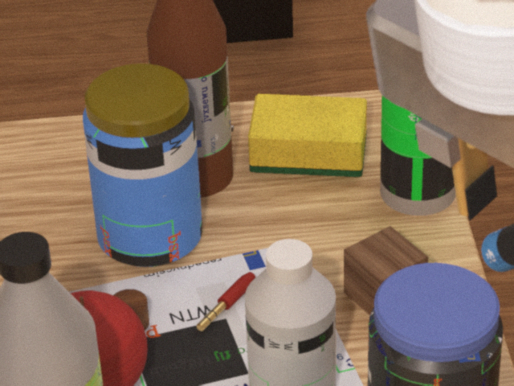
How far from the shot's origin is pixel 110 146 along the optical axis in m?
1.178

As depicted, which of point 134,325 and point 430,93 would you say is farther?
point 134,325

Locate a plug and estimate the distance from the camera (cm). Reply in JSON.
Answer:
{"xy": [227, 299], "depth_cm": 120.6}

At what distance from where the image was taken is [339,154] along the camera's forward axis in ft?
4.313

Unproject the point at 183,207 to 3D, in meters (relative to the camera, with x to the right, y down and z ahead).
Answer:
(-0.054, 0.011, 1.225)

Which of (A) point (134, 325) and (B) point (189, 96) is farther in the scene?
(B) point (189, 96)

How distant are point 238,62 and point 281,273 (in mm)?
1842

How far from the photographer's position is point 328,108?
133.9 centimetres

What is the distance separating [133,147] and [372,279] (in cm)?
19.3

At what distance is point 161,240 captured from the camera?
4.036 ft

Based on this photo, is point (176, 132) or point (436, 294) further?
point (176, 132)

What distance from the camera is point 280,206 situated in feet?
4.276

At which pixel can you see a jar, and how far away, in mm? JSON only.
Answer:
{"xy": [143, 164], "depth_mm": 1183}

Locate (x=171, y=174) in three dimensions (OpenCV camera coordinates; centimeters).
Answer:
(-6.2, -1.4, 119.8)

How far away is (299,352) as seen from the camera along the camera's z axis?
1.087 m

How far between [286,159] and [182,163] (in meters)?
0.145

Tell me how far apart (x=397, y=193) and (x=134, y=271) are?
21.2cm

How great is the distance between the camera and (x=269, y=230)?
1.281m

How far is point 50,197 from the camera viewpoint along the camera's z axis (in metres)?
1.321
